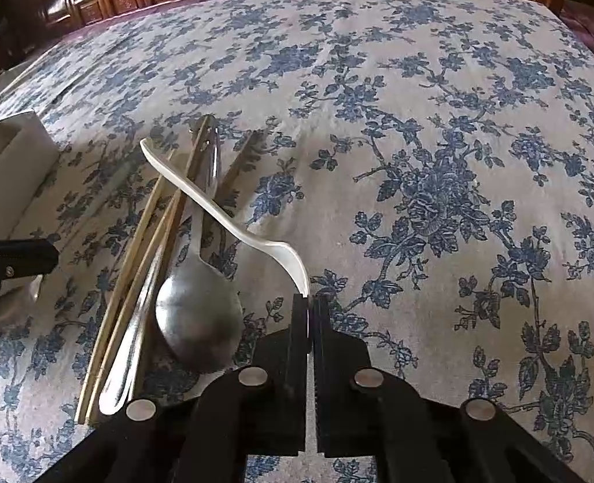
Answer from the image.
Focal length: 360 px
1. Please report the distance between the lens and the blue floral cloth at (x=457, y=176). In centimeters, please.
19
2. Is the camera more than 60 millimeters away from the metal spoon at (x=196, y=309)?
yes
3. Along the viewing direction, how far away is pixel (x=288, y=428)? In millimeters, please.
69
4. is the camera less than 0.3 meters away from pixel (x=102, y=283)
yes
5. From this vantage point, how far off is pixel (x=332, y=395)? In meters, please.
0.08
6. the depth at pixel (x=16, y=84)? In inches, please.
21
